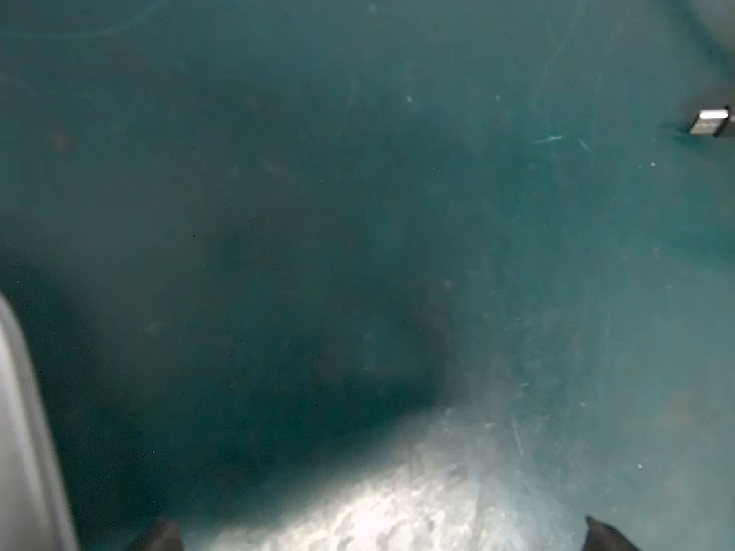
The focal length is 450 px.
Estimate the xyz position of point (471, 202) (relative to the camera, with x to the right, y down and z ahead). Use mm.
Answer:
(28, -18, 121)

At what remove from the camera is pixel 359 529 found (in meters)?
0.116

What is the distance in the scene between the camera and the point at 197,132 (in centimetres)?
10.4

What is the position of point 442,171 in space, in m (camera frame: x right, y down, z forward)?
(0.020, -0.025, 0.118)

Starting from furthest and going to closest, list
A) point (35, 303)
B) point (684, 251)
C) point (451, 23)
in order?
point (684, 251) → point (451, 23) → point (35, 303)

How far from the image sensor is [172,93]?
0.335ft

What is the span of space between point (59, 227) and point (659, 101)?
161mm

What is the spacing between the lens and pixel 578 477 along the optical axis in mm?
133

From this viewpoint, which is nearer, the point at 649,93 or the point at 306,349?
the point at 306,349

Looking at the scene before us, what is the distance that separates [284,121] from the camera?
4.26 inches

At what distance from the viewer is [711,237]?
14.2cm

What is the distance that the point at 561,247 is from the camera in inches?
5.05

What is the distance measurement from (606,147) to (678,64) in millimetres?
35

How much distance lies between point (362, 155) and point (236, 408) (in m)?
0.065

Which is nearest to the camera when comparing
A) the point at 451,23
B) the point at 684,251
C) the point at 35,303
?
the point at 35,303

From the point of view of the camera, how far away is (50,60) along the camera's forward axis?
0.316 ft

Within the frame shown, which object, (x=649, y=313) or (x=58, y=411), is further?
(x=649, y=313)

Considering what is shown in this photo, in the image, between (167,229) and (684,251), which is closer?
(167,229)

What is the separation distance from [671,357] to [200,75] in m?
0.153

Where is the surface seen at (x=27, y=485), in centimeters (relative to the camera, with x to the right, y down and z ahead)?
(-6.6, 3.8, 8.7)

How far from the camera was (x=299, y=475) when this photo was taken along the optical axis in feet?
0.367

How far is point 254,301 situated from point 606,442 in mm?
112

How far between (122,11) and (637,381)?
16.4cm
